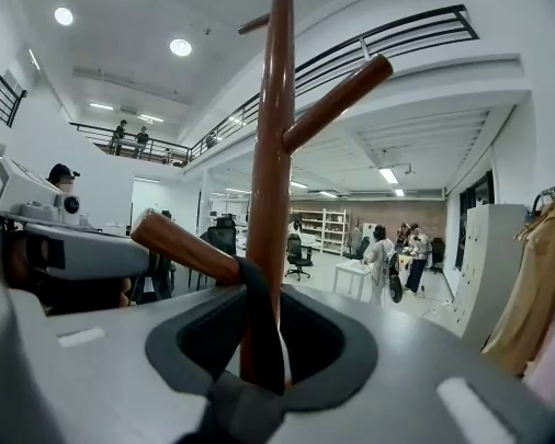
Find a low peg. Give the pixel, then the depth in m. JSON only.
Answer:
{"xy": [181, 246], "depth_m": 0.086}

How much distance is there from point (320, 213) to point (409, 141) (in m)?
3.588

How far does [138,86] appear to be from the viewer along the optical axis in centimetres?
311.8

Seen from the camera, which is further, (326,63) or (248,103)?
(248,103)

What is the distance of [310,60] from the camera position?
6.097 feet

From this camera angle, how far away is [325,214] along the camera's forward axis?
17.833 feet

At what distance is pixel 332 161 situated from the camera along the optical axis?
3.313 meters

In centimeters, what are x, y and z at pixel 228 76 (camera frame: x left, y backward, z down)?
(122.8, -324.5, -378.0)

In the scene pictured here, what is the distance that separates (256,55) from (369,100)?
128.03 inches

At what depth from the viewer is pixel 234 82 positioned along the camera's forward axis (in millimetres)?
3252

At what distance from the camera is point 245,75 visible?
303.2 centimetres

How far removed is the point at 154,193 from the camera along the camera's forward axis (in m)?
4.994

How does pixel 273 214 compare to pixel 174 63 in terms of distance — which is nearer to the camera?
pixel 273 214

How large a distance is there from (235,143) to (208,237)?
73.76 inches

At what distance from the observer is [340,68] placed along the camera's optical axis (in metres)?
1.583

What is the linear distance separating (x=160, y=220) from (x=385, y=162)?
3.924 meters

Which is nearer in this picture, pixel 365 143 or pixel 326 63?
pixel 326 63

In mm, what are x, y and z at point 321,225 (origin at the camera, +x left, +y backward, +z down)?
(-1475, -5459, 121)
